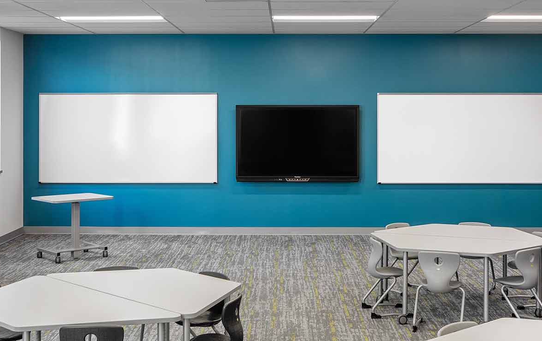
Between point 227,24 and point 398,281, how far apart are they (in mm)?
4249

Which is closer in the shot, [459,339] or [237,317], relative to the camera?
[459,339]

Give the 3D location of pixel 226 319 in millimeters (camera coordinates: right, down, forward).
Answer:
(-274, 926, 5098)

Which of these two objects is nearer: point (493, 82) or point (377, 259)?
point (377, 259)

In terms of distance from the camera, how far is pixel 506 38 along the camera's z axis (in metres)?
11.8

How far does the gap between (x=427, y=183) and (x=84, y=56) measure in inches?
211

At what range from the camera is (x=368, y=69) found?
39.9 ft

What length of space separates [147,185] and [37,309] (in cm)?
771

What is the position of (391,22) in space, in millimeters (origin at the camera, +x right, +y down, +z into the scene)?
(1549, -1883, 10440)

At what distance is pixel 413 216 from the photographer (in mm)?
12158

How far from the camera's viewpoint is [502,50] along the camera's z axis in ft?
38.9

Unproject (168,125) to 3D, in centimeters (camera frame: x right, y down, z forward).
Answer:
(-149, -66, 1252)

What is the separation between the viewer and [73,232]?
11065 mm

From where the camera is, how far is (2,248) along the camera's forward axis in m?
11.5

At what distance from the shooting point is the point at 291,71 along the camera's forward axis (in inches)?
483

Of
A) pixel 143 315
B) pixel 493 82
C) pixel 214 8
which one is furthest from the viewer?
pixel 493 82

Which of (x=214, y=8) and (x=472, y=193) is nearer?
(x=214, y=8)

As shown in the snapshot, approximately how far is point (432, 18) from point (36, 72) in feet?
19.9

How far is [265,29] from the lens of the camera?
1154 centimetres

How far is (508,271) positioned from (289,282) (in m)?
2.35

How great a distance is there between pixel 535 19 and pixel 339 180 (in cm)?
387

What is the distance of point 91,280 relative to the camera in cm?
577

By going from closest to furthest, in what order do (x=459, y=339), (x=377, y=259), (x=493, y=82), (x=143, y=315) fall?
(x=459, y=339) < (x=143, y=315) < (x=377, y=259) < (x=493, y=82)
